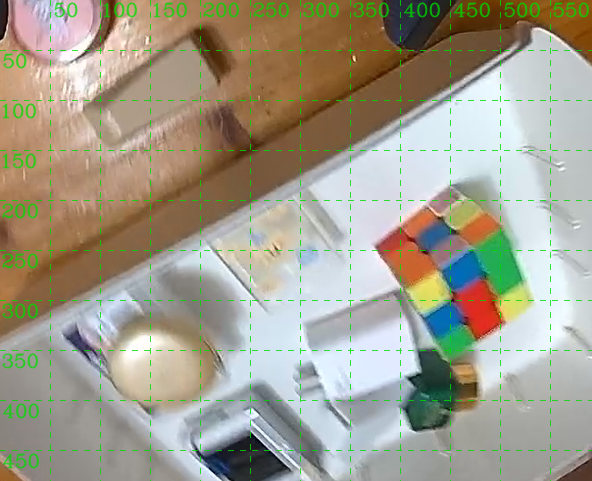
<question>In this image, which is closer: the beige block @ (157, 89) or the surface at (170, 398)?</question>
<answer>The beige block @ (157, 89).</answer>
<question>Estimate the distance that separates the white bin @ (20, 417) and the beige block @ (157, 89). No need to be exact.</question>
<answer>18 centimetres.</answer>
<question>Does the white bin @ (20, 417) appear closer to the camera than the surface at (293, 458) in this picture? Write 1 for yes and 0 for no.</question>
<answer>1</answer>
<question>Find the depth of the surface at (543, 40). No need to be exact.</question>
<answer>19 centimetres.</answer>
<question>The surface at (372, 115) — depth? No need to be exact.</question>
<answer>20 centimetres.</answer>
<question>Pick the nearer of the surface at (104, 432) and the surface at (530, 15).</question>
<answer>The surface at (530, 15).</answer>
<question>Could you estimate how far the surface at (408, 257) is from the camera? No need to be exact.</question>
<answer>26 centimetres.</answer>
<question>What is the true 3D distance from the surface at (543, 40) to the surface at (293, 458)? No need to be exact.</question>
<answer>27 centimetres.</answer>
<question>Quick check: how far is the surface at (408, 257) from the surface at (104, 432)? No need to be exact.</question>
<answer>21 centimetres.</answer>
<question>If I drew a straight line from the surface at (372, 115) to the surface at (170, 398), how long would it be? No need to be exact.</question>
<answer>16 centimetres.</answer>
